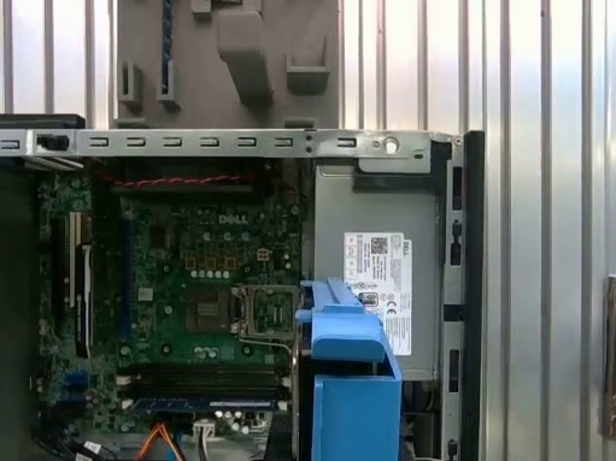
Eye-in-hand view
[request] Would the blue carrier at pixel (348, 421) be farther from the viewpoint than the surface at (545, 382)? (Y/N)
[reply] N.
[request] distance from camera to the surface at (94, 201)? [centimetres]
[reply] I'd say 37.3 cm.
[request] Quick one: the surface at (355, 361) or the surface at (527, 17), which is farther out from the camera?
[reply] The surface at (527, 17) is more distant.
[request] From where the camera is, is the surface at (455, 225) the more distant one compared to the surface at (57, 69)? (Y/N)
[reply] N.
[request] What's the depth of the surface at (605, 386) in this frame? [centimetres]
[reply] Estimated at 46.1 cm.
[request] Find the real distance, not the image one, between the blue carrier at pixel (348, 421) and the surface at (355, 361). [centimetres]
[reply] It's about 1.4 cm.
